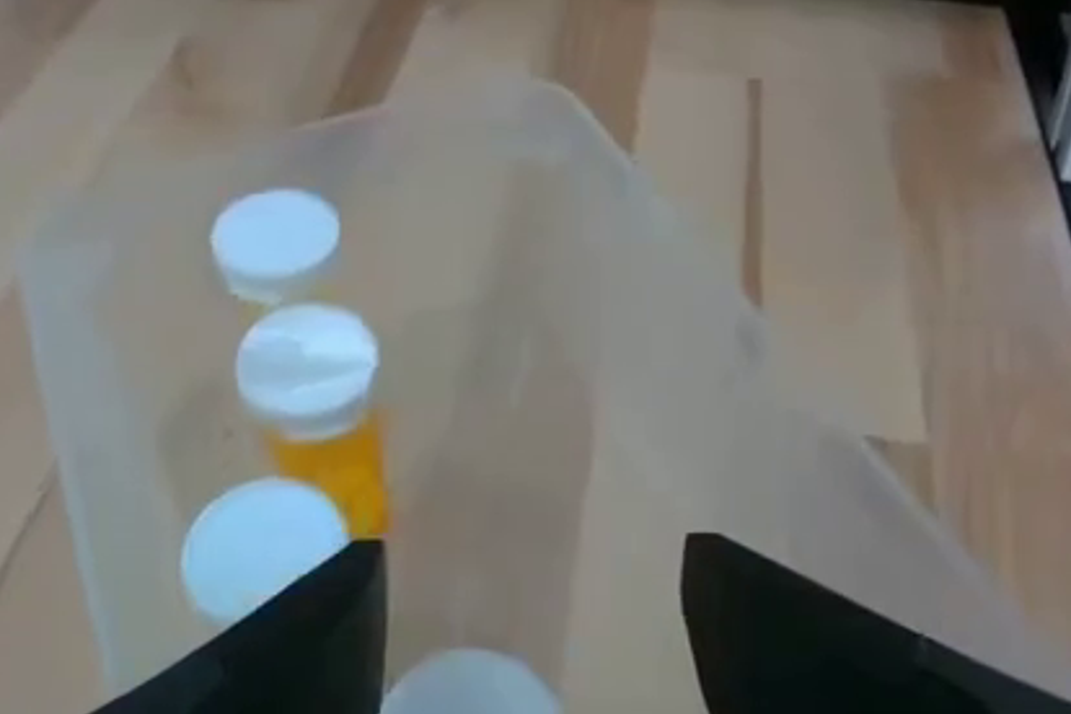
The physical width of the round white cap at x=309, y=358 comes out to 25 mm.
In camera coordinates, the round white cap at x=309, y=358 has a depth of 151 mm.
